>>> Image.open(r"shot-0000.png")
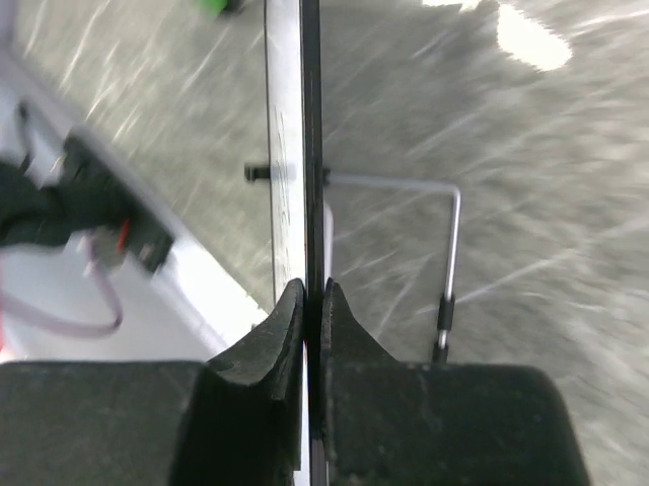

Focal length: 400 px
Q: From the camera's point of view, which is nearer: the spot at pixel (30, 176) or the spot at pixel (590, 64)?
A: The spot at pixel (590, 64)
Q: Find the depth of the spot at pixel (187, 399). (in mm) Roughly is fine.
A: Roughly 33 millimetres
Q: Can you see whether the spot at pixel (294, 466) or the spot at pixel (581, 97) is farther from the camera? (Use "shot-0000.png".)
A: The spot at pixel (581, 97)
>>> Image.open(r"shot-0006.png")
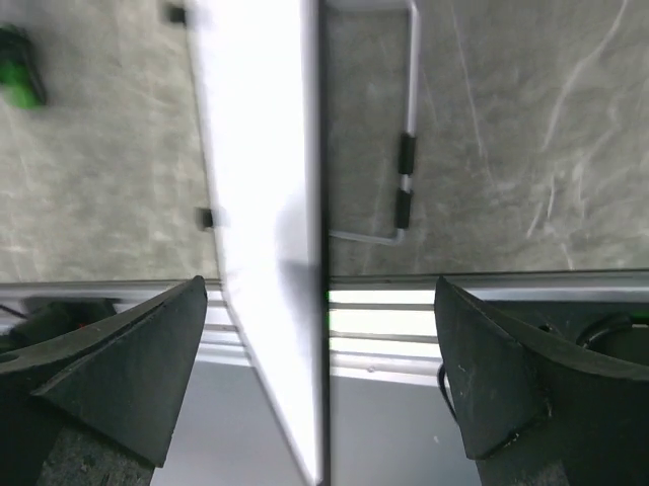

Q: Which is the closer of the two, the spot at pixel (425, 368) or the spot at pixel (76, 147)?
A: The spot at pixel (425, 368)
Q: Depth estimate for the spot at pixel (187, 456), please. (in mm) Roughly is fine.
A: Roughly 552 millimetres
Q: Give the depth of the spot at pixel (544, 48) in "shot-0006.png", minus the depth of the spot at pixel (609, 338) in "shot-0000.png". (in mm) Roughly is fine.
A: -32 millimetres
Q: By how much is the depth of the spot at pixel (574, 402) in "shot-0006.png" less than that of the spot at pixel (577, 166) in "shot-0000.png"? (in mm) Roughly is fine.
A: 166 millimetres
